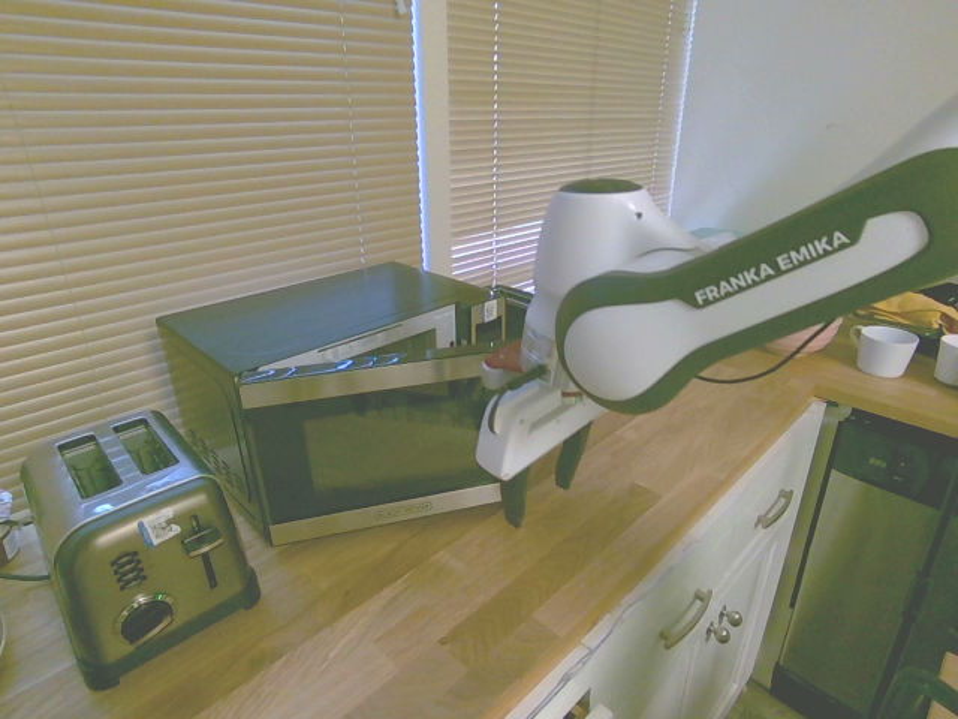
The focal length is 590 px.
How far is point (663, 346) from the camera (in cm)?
36.7
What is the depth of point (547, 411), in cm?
54.1
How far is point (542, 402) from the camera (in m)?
0.53
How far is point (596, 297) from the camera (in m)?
0.39
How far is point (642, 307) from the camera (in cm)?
36.9
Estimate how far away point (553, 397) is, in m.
0.54
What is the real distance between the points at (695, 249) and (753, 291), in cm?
12.7
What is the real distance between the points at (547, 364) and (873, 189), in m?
0.28
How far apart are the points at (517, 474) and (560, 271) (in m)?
0.20
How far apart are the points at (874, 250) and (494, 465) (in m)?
0.33
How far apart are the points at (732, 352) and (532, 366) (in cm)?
21.3
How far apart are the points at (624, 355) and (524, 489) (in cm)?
25.4
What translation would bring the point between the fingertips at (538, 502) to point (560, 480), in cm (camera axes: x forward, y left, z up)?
2.2, -2.8, 2.0
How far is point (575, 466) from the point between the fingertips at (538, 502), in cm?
5.8
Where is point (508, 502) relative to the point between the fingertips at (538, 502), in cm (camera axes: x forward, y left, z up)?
-4.8, 3.5, 1.2
